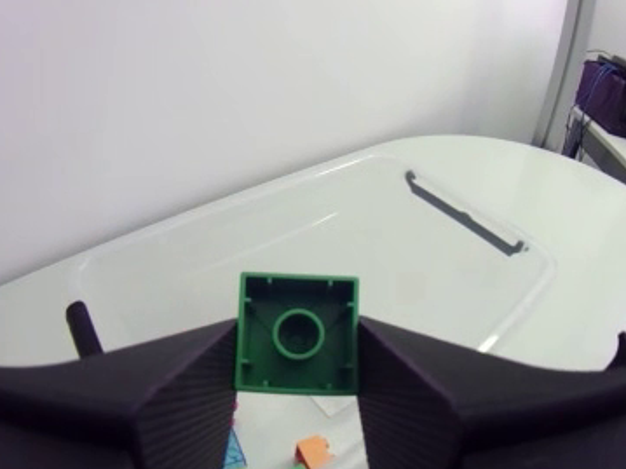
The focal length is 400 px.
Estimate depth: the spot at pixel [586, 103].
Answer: approx. 42.7 inches
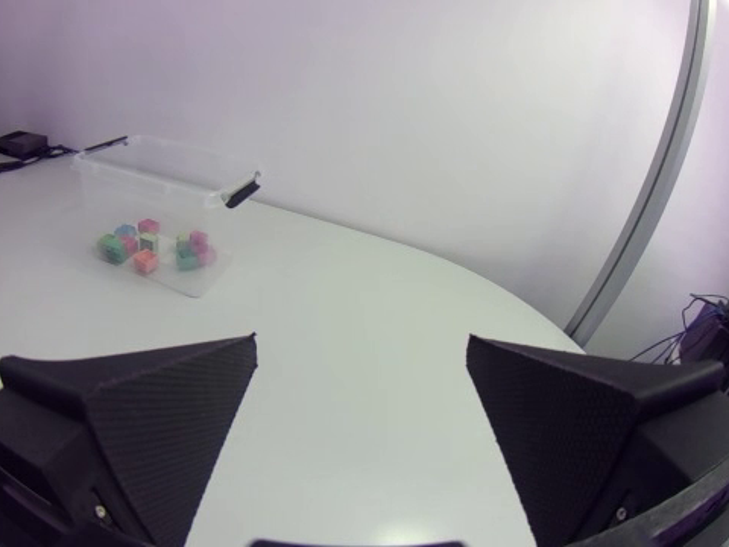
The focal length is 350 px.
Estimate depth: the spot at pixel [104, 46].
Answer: approx. 24.2 inches
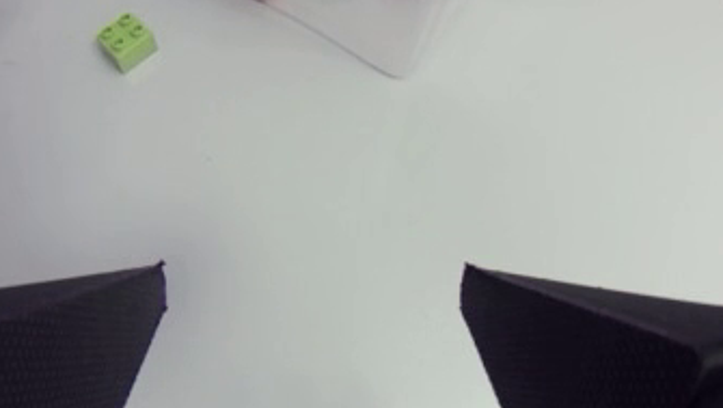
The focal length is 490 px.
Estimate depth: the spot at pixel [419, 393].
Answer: approx. 10.0 inches
